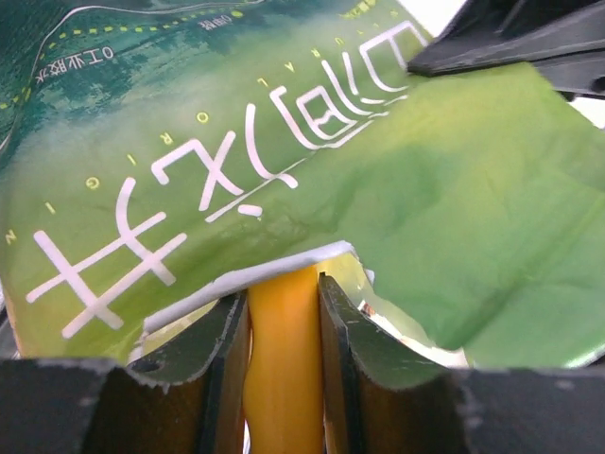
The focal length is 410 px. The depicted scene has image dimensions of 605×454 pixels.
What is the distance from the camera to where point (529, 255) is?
5.08 inches

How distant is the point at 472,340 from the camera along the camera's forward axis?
11.9 cm

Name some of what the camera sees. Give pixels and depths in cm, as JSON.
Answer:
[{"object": "orange scoop", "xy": [285, 378], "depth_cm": 10.4}]

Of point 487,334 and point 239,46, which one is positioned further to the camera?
point 239,46

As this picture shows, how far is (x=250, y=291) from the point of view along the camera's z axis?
0.382ft

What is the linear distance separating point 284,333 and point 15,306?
0.260 ft

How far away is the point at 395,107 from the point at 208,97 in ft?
0.229

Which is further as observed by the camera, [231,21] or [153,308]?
[231,21]

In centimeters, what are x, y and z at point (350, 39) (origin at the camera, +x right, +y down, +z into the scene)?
(2.0, -8.0, 17.4)

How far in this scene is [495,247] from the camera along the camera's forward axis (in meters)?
0.130

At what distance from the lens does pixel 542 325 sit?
0.120 m

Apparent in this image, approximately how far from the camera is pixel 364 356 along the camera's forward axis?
7.6 cm

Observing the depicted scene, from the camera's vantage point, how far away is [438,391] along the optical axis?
4.2 cm

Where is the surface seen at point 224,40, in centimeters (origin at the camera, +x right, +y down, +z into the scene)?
(-3.1, -7.4, 16.0)

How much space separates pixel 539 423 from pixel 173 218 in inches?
4.54

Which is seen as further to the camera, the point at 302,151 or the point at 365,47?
the point at 365,47

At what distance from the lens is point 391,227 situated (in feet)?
0.434

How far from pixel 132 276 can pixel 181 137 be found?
51 mm
